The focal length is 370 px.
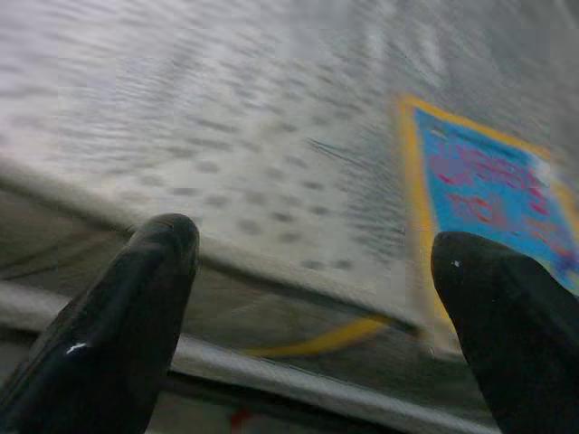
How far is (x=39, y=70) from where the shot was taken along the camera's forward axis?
0.624ft

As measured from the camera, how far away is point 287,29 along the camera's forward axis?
0.284 metres

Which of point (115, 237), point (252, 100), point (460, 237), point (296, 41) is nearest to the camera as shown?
point (460, 237)

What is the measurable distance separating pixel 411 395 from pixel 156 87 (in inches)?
9.44

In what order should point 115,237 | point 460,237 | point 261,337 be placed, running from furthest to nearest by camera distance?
point 261,337 → point 115,237 → point 460,237

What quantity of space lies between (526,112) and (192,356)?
378 millimetres

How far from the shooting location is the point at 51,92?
18.6 centimetres

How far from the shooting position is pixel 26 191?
16.1 centimetres

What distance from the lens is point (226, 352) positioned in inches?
8.25

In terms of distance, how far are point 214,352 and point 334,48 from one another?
242 millimetres

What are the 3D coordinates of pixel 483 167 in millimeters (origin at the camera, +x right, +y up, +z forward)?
(142, 38, 278)

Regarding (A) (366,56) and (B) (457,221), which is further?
(A) (366,56)

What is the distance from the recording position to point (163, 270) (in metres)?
0.074

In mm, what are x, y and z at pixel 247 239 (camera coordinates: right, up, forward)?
(-24, -11, 186)

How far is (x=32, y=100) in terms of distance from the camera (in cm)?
18.1

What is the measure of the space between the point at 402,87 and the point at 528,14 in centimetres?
36.8

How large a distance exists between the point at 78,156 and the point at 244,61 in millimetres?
127

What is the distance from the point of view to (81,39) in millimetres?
210

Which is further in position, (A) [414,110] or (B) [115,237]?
(A) [414,110]

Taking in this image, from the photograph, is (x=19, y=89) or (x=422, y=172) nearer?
(x=19, y=89)

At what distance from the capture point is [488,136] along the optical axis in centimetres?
30.1

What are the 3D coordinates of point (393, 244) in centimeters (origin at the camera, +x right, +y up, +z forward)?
(5.8, -1.6, 21.7)

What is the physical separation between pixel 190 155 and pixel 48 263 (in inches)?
3.36
